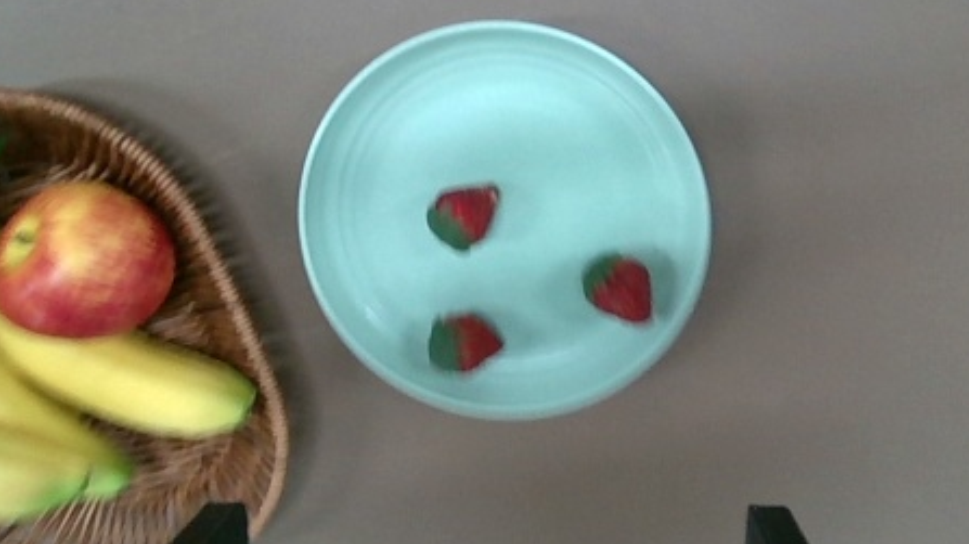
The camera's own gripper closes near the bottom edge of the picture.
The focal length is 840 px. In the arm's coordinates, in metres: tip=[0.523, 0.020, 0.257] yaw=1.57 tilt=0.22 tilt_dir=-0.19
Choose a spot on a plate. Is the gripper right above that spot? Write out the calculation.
Plate: pixel (525, 109)
Going straight down, the gripper lands at: (552, 173)
Error right in the image: about -0.012 m
Error up in the image: about 0.032 m
Image right, in the arm's axes = (cos(yaw), sin(yaw)) = (cos(1.57), sin(1.57)) = (0.001, 1.000)
Image up, in the arm's axes = (-sin(yaw), cos(yaw)) = (-1.000, 0.001)
Move = error right * image right + error up * image up = -0.012 * (0.001, 1.000) + 0.032 * (-1.000, 0.001) = (-0.032, -0.012) m
Target = tip + move = (0.523, 0.020) + (-0.032, -0.012) = (0.491, 0.008) m
Distance to move = sqrt((-0.032)^2 + (-0.012)^2) = 0.034 m
Lined up (within 0.02 m)? 0.034 >= 0.02, so no
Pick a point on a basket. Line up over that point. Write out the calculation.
Basket: pixel (92, 542)
Going straight down, the gripper lands at: (552, 173)
Error right in the image: about -0.262 m
Error up in the image: about -0.206 m
Image right, in the arm's axes = (cos(yaw), sin(yaw)) = (cos(1.57), sin(1.57)) = (0.001, 1.000)
Image up, in the arm's axes = (-sin(yaw), cos(yaw)) = (-1.000, 0.001)
Move = error right * image right + error up * image up = -0.262 * (0.001, 1.000) + (-0.206) * (-1.000, 0.001) = (0.206, -0.262) m
Target = tip + move = (0.523, 0.020) + (0.206, -0.262) = (0.729, -0.242) m
Distance to move = sqrt(0.206^2 + (-0.262)^2) = 0.333 m
Lined up already (within 0.02 m)? 0.333 >= 0.02, so no
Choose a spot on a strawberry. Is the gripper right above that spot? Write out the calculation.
Strawberry: pixel (616, 282)
Going straight down, the gripper lands at: (552, 173)
Error right in the image: about 0.031 m
Error up in the image: about -0.047 m
Image right, in the arm's axes = (cos(yaw), sin(yaw)) = (cos(1.57), sin(1.57)) = (0.001, 1.000)
Image up, in the arm's axes = (-sin(yaw), cos(yaw)) = (-1.000, 0.001)
Move = error right * image right + error up * image up = 0.031 * (0.001, 1.000) + (-0.047) * (-1.000, 0.001) = (0.047, 0.031) m
Target = tip + move = (0.523, 0.020) + (0.047, 0.031) = (0.570, 0.051) m
Distance to move = sqrt(0.047^2 + 0.031^2) = 0.056 m
Lined up (within 0.02 m)? 0.056 >= 0.02, so no
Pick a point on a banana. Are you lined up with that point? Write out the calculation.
Banana: pixel (135, 380)
Going straight down, the gripper lands at: (552, 173)
Error right in the image: about -0.205 m
Error up in the image: about -0.091 m
Image right, in the arm's axes = (cos(yaw), sin(yaw)) = (cos(1.57), sin(1.57)) = (0.001, 1.000)
Image up, in the arm's axes = (-sin(yaw), cos(yaw)) = (-1.000, 0.001)
Move = error right * image right + error up * image up = -0.205 * (0.001, 1.000) + (-0.091) * (-1.000, 0.001) = (0.091, -0.205) m
Target = tip + move = (0.523, 0.020) + (0.091, -0.205) = (0.614, -0.185) m
Distance to move = sqrt(0.091^2 + (-0.205)^2) = 0.224 m
Lined up (within 0.02 m)? 0.224 >= 0.02, so no
